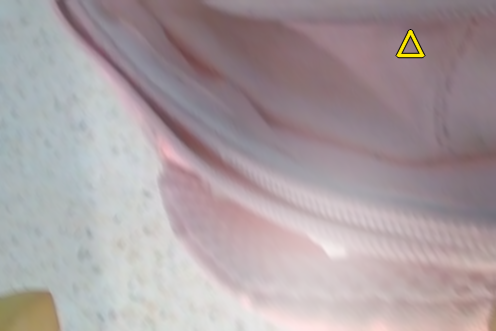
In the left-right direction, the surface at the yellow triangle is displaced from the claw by 25 mm right.
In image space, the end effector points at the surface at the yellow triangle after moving up.
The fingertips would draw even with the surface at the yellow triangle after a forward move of 33 mm.
